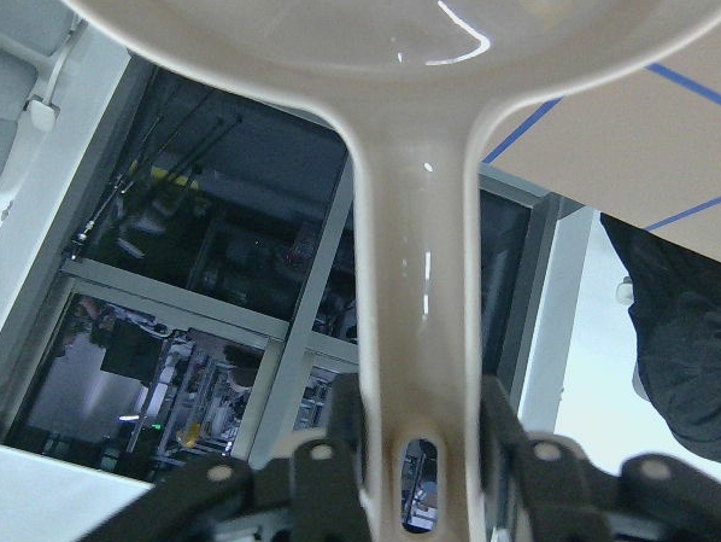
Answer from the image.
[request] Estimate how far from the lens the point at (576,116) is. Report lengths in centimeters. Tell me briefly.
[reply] Depth: 51.3 centimeters.
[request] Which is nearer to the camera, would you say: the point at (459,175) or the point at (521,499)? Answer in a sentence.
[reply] The point at (521,499) is nearer the lens.
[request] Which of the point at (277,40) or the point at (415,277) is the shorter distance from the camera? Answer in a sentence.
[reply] The point at (415,277) is closer to the camera.
